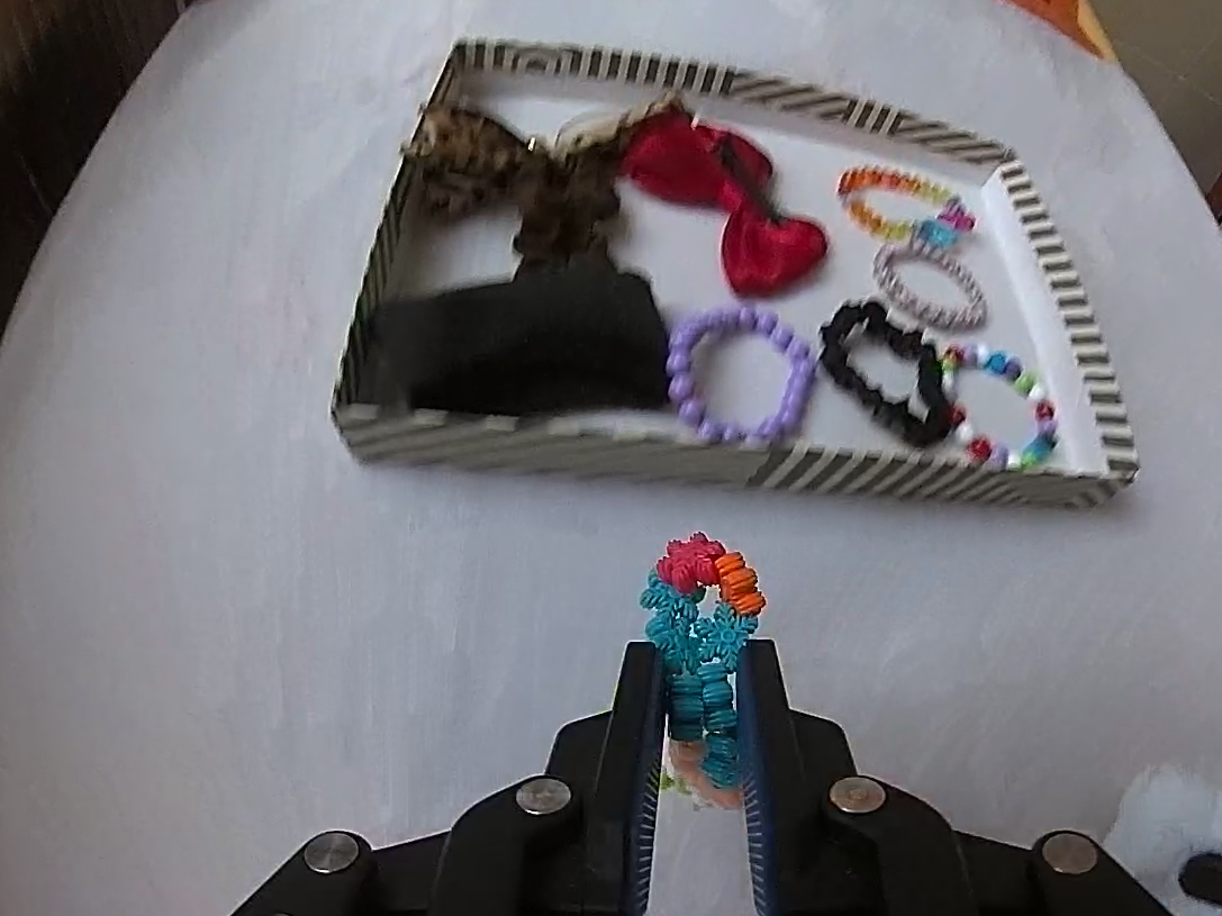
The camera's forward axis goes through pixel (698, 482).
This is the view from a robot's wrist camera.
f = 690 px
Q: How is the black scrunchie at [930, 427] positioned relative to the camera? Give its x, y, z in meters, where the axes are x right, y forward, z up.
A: [0.095, 0.279, 0.024]
